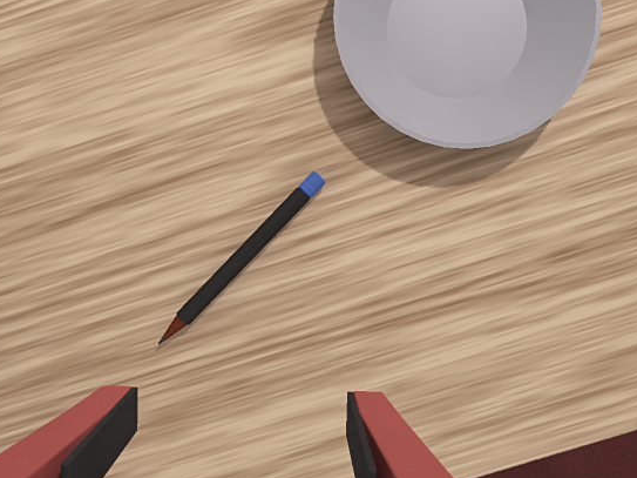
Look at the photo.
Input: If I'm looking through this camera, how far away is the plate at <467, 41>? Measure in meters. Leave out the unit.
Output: 0.291
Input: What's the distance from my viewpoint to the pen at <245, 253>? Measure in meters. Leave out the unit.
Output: 0.286
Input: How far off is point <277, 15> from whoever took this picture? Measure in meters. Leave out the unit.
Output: 0.293
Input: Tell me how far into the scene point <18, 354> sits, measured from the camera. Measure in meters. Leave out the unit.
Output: 0.297
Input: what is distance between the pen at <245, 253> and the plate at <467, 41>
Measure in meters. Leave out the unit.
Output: 0.183
